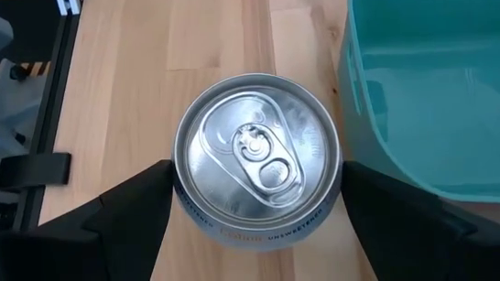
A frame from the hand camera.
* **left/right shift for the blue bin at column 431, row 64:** right by 14.8 centimeters
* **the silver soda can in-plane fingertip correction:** left by 0.1 centimeters / up by 0.8 centimeters
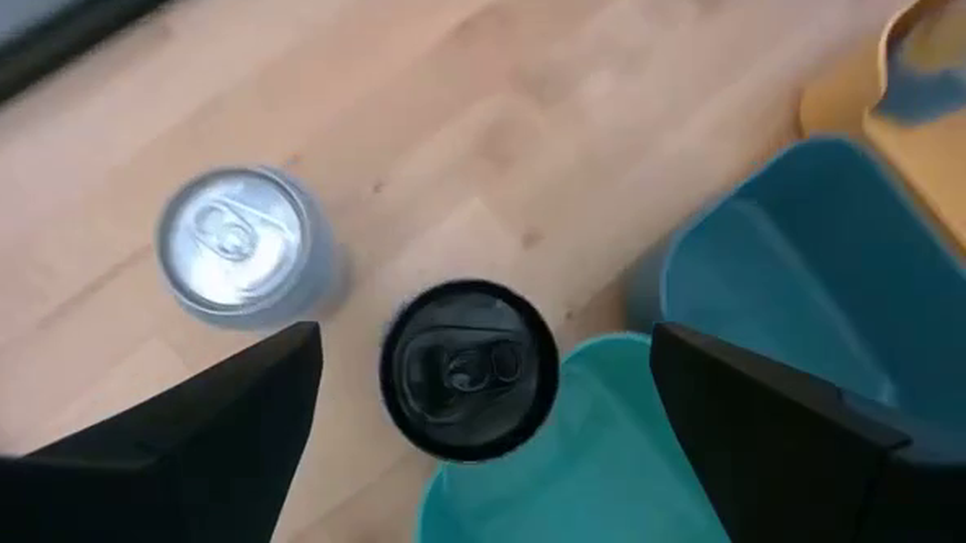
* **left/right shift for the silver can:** left by 8.2 centimeters
